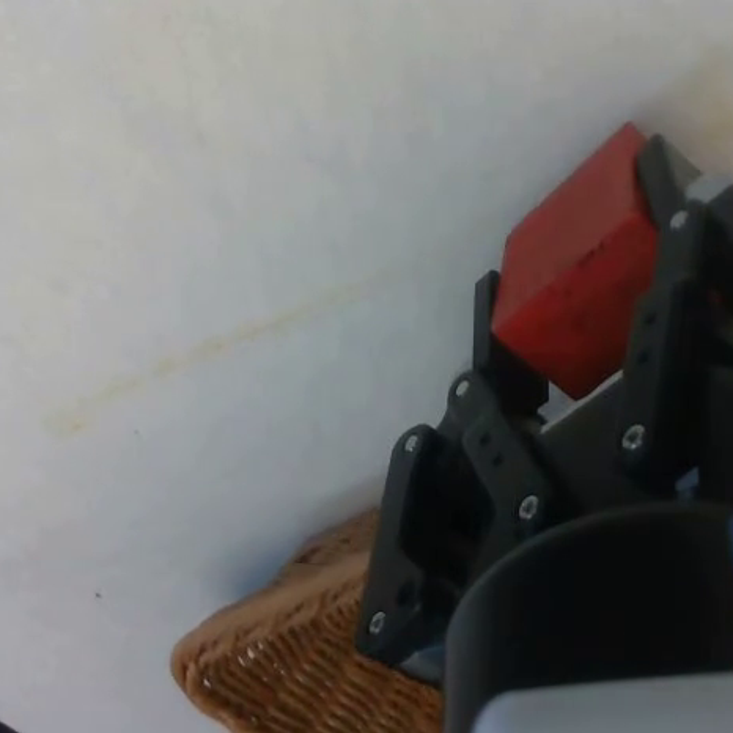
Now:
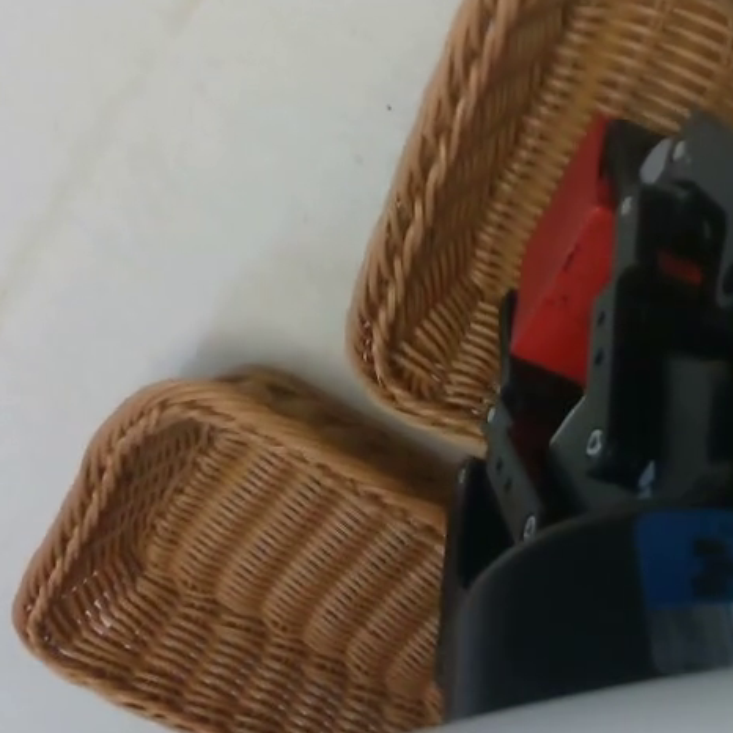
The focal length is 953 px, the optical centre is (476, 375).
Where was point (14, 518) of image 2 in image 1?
[157, 508]
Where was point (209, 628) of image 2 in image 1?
[342, 668]
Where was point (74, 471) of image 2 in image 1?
[258, 488]
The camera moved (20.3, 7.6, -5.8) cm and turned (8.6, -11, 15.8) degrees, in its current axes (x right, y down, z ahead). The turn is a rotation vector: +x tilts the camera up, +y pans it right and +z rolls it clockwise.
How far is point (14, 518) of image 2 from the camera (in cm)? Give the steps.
In image 1: (157, 508)
Lens distortion: small
Corrected for the turn = (157, 508) rotated by (-8.6, 11, -15.8) degrees = (407, 706)
Shift in x = 407 - 14 = 393 px
Pixels from centre = 407 - 476 = -69 px
Depth = (focal length * move right - pixels from centre * move ahead) / shift = (953 * 20.3 - (-69) * (-5.8)) / 393 = (19345.9 - 400.2) / 393 = 18945.7 / 393 = 48.2 cm
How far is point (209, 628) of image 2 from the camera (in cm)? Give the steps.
In image 1: (342, 668)
Lens distortion: small
Corrected for the turn = (342, 668) rotated by (-8.6, 11, -15.8) degrees = (632, 834)
Shift in x = 632 - 209 = 423 px
Pixels from centre = 632 - 476 = 156 px
Depth = (focal length * move right - pixels from centre * move ahead) / shift = (953 * 20.3 - 156 * (-5.8)) / 423 = (19345.9 - (-904.8)) / 423 = 20250.7 / 423 = 47.9 cm
